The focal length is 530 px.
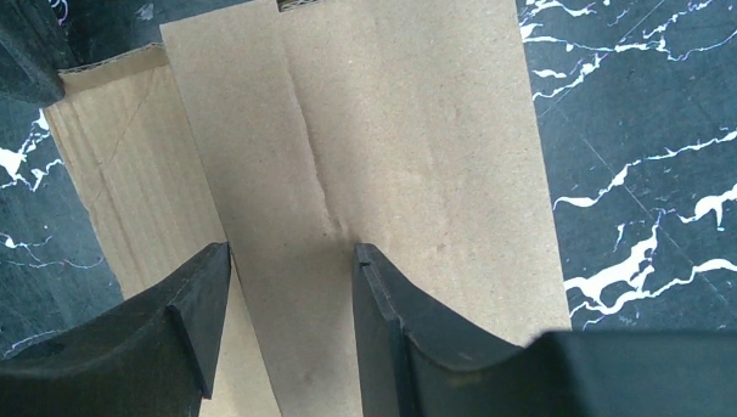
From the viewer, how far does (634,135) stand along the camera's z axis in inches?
8.15

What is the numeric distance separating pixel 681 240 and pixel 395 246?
13.4 cm

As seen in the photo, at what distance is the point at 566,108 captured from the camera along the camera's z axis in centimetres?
20.0

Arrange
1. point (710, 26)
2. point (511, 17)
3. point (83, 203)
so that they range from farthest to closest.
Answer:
point (710, 26) > point (83, 203) > point (511, 17)

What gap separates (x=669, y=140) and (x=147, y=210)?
19.6 centimetres

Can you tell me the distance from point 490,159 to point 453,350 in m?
0.08

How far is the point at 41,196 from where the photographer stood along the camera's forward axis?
0.18 m

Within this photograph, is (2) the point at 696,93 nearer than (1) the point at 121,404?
No

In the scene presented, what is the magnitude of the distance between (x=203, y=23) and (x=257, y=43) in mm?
14

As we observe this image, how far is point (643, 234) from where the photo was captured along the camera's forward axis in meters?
0.22

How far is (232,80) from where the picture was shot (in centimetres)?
13.1

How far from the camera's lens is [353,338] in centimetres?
15.5

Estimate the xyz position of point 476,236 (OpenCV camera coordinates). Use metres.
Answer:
(0.030, 0.008, 0.153)

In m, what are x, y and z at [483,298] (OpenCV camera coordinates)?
(0.033, 0.026, 0.159)

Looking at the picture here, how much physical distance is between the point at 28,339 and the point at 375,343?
163mm

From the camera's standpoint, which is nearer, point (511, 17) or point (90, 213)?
point (511, 17)

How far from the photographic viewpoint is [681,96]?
0.21m

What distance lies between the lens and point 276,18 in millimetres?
129

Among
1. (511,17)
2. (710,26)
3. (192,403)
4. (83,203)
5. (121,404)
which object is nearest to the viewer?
(121,404)

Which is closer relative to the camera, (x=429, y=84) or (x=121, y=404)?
(x=121, y=404)

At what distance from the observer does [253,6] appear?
0.13 meters

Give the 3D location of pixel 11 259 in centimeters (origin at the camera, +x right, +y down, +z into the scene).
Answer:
(-13.2, 1.9, 18.2)

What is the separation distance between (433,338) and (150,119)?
5.29 inches
